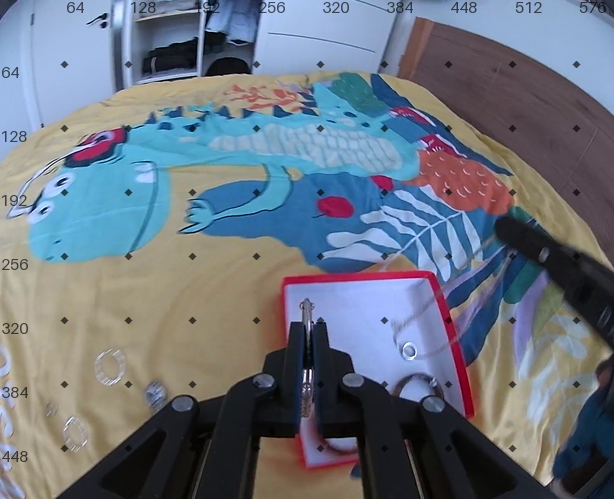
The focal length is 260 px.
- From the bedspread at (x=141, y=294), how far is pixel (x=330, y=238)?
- 27.1 centimetres
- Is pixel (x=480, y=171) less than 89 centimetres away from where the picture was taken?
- Yes
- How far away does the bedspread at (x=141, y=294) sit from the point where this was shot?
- 27.2 centimetres
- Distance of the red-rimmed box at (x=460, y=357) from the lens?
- 25.8 centimetres
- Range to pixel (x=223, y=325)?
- 27.3 centimetres
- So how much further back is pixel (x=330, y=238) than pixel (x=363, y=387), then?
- 31.0 centimetres
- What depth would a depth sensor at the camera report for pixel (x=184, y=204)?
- 37.7 centimetres
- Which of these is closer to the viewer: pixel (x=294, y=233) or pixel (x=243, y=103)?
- Pixel (x=294, y=233)
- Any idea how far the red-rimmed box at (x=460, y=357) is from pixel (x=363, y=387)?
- 26.6 centimetres
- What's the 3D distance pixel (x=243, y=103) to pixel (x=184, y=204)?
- 47.3 centimetres
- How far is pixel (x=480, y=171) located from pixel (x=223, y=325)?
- 60.7 centimetres
